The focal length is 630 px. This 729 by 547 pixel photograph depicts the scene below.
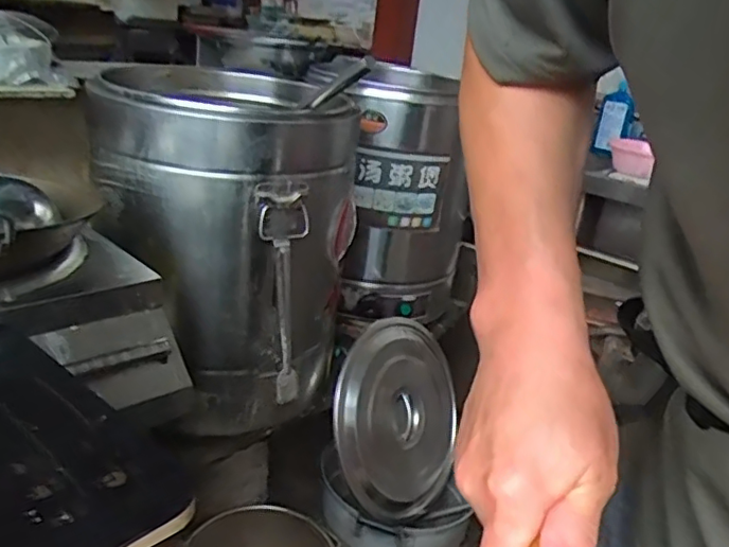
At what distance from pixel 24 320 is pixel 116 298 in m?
0.102

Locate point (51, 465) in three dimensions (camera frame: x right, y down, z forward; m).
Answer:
(-0.201, 0.123, 0.403)

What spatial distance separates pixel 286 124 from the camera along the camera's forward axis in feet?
3.089

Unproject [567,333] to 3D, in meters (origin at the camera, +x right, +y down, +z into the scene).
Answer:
(0.102, 0.030, 0.316)

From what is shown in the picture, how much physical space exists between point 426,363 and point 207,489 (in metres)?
0.531

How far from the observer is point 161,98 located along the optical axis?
890 millimetres

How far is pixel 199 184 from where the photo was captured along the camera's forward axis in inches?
36.11

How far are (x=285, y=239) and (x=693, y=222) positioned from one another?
2.449 ft

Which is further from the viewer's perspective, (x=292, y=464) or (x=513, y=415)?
(x=292, y=464)

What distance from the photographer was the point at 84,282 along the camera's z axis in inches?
28.84

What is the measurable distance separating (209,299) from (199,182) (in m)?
0.182

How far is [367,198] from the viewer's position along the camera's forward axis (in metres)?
1.379

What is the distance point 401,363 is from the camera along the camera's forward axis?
1344 mm

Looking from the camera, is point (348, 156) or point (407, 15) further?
point (407, 15)

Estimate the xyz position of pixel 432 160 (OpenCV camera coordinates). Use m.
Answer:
(0.149, -0.246, 1.370)

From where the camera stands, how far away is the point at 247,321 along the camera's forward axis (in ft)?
3.328

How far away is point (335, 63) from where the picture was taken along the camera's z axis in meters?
1.573

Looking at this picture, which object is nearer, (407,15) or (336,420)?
(336,420)

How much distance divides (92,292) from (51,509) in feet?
1.282

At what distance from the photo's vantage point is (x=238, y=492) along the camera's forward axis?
1.208m

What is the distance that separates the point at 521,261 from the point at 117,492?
0.931ft

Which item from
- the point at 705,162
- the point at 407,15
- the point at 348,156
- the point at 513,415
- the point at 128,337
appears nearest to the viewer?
the point at 705,162

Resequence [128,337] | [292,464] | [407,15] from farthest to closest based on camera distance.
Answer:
[407,15]
[292,464]
[128,337]
